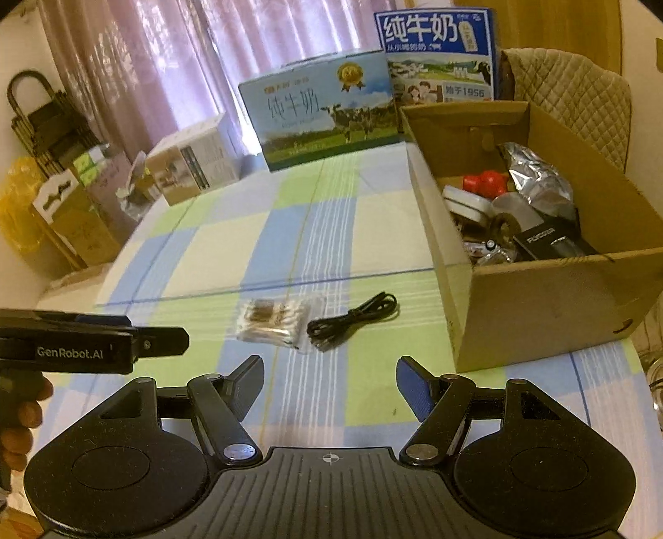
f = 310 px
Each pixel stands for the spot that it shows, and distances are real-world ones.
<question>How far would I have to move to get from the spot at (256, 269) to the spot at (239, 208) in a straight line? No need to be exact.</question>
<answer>approximately 19 cm</answer>
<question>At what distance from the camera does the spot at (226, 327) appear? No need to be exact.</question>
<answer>approximately 36 cm</answer>
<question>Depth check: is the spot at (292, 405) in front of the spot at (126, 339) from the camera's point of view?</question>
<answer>nope</answer>
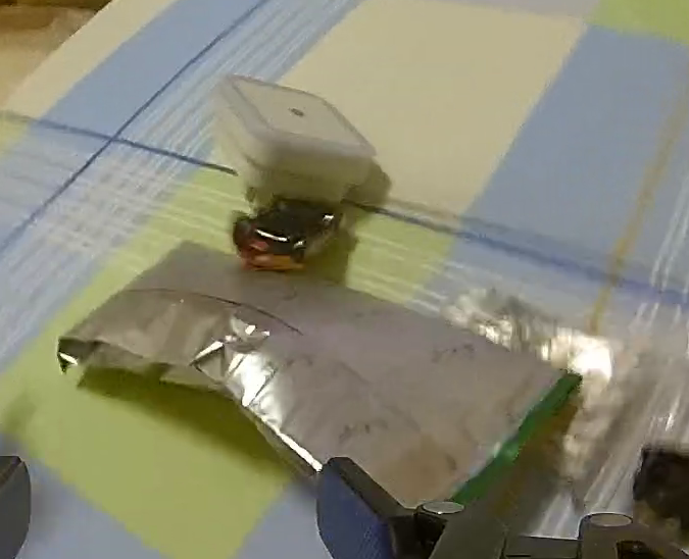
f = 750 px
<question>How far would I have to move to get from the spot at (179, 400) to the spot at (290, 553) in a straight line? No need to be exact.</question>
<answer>approximately 8 cm</answer>
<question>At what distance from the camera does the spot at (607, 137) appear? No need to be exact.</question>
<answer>approximately 34 cm</answer>
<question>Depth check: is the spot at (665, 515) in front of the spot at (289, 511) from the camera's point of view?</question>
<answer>yep</answer>
